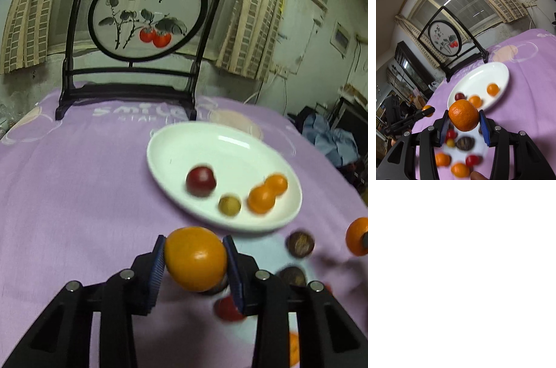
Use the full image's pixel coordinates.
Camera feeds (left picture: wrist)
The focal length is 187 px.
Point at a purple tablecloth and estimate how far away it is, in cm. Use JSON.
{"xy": [58, 197], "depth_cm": 18.5}
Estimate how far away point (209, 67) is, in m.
0.921
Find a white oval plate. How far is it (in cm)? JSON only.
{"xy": [224, 148], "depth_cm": 35.0}
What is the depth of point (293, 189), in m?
0.278
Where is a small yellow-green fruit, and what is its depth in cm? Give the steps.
Location: (229, 206)
Edge pixels: (218, 202), (240, 209)
Span in pixels = √((240 − 218)² + (209 − 202)²) = 23 px
Real span ≈ 2.7 cm
Distance from the camera = focal length × real span / span in pixels = 187 × 2.7 / 23 = 22.0 cm
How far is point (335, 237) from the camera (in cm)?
25.1
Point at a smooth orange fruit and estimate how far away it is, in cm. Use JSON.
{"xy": [195, 259], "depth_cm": 8.9}
